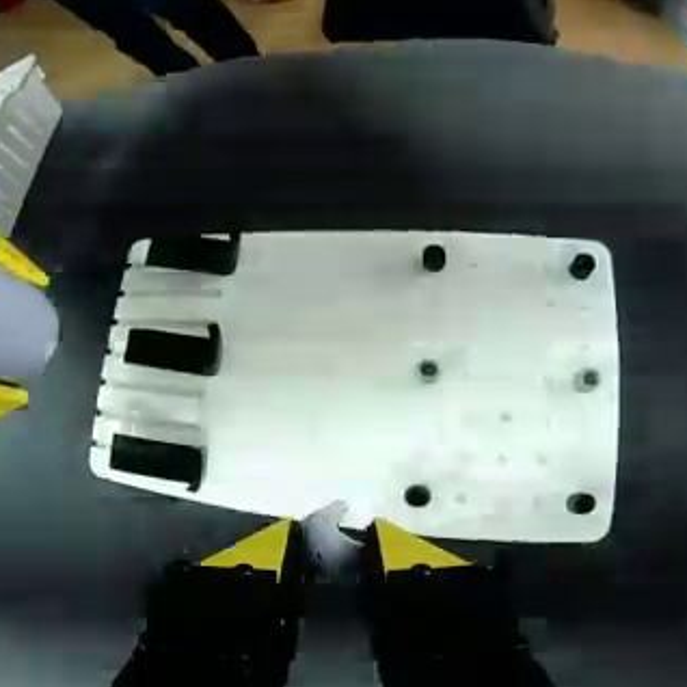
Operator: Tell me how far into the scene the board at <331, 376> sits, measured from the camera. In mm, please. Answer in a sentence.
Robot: From where the picture was taken, the board at <331, 376> is about 233 millimetres away.
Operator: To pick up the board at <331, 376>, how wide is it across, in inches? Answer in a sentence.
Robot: Width-wise, the board at <331, 376> comes in at 5.8 inches.
